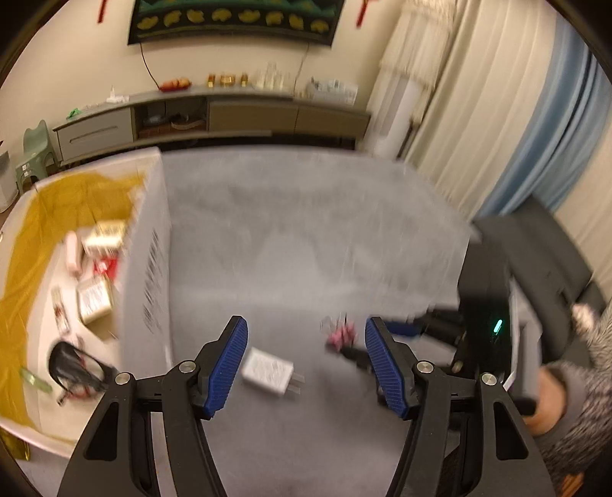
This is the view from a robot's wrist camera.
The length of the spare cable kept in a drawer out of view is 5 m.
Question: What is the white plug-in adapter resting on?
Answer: The grey table.

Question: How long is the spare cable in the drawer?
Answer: The spare cable is 5 m long.

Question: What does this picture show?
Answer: A gripper with blue pads reaches over a grey table holding a white plug-in adapter, a small pink object and an open box of assorted items, with another gripper on the right and a cabinet and curtains behind.

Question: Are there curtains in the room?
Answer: Yes, there are curtains on the right side.

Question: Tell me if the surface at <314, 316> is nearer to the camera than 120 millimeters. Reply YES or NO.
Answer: NO

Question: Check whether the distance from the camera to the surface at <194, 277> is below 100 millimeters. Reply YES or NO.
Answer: NO

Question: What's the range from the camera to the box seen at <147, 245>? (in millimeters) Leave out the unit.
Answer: 175

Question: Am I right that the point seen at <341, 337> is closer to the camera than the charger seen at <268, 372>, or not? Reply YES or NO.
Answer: NO

